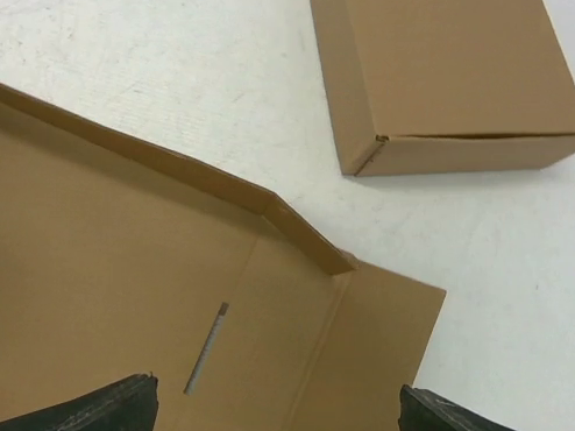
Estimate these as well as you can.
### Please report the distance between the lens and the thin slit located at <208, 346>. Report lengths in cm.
about 29.7 centimeters

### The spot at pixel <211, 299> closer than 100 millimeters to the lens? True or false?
false

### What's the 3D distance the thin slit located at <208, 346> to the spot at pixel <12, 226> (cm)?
about 15.3 centimeters

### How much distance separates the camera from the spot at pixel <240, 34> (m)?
about 0.380 meters

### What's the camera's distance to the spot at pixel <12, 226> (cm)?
about 29.8 centimeters

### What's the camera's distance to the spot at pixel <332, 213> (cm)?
about 34.2 centimeters

